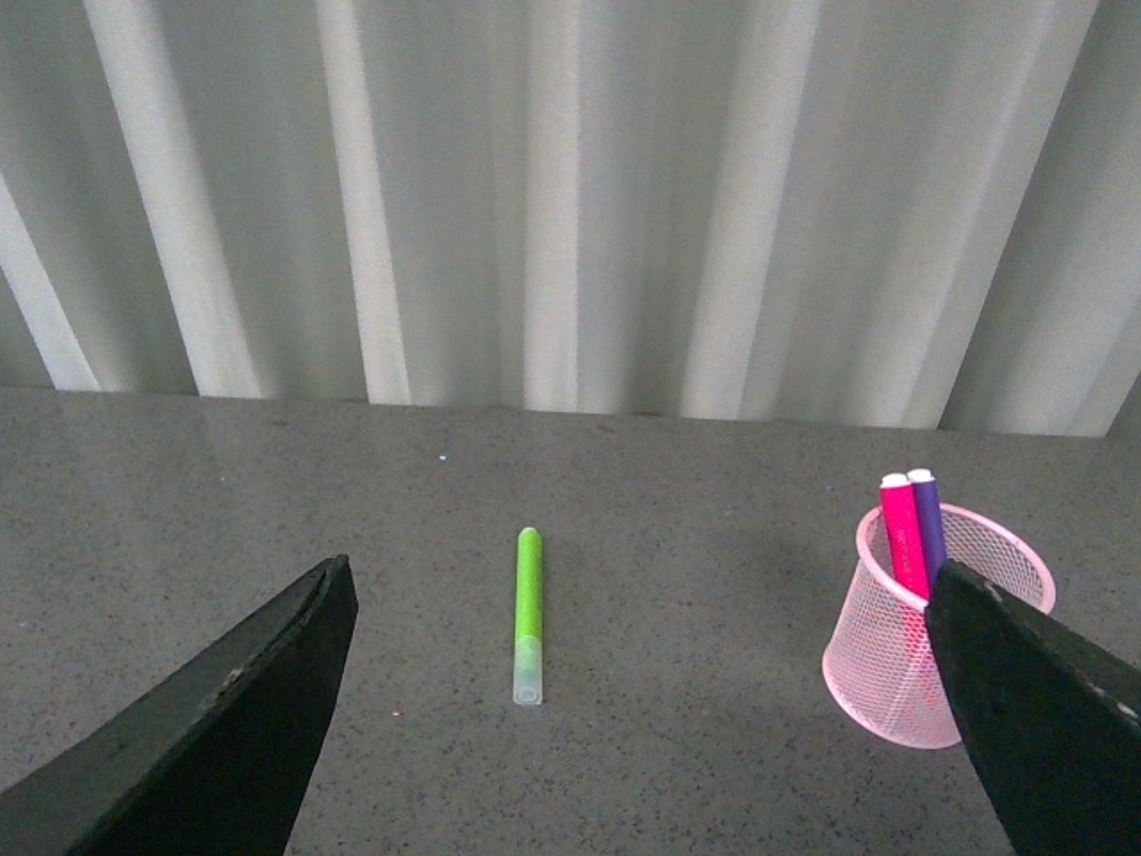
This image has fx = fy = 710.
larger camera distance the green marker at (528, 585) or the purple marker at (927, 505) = green marker
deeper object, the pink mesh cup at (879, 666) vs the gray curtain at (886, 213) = gray curtain
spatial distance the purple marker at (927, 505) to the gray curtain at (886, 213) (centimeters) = 34.0
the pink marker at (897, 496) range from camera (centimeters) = 35.0
